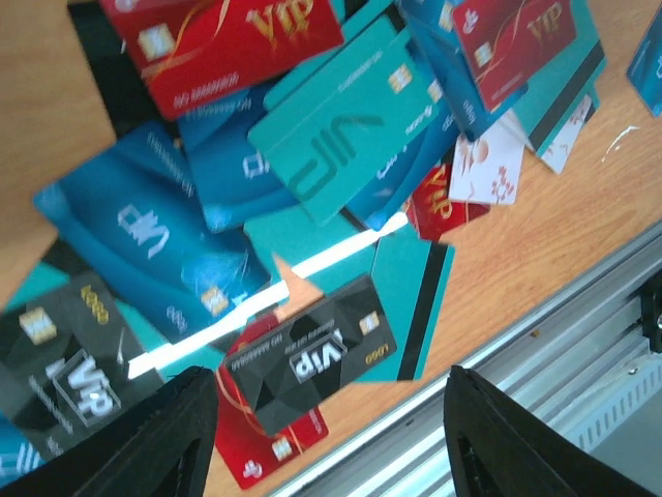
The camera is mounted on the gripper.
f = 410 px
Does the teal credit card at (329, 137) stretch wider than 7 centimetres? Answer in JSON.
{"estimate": false}
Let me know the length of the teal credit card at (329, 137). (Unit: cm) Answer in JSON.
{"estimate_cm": 8.5}
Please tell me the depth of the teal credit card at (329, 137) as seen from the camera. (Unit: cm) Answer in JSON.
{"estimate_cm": 18.5}
